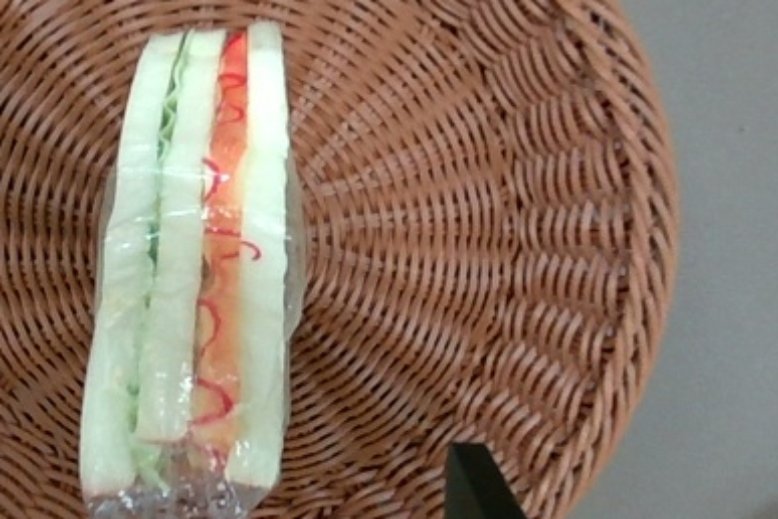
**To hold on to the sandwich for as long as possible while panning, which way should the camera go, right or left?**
Left.

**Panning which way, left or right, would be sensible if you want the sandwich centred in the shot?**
Left.

